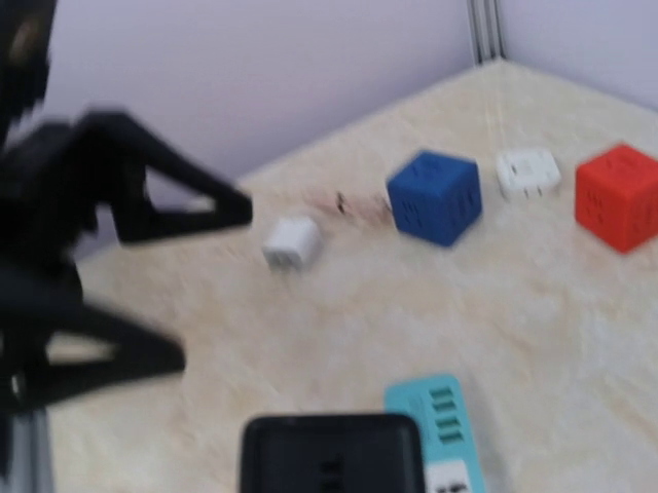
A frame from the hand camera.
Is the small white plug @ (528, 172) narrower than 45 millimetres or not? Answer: No
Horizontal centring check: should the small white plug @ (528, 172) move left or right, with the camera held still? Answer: left
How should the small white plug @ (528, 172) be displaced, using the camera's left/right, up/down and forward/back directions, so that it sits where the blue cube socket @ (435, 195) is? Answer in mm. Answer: left: 105, down: 30, back: 60
